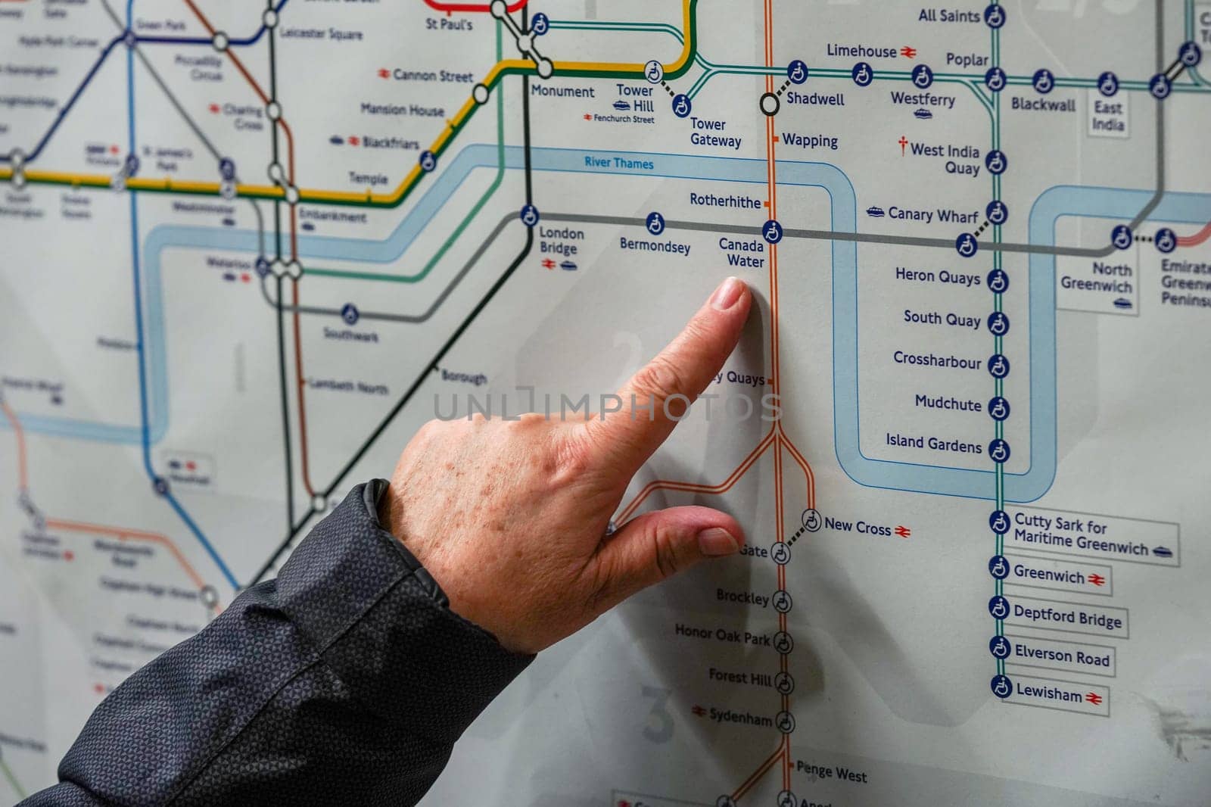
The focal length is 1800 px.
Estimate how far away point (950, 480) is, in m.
1.001
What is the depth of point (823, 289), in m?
1.015
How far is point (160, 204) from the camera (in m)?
1.198
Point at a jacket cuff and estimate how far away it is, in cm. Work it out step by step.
Location: (391, 625)
Edges: (312, 534), (474, 718)
Span in the image = sqrt((474 - 312)^2 + (718 - 534)^2) = 245 px
Real span ≈ 13.0 cm
Distance = focal length * real span / span in the image = 1800 * 13.0 / 245 = 95.5 cm
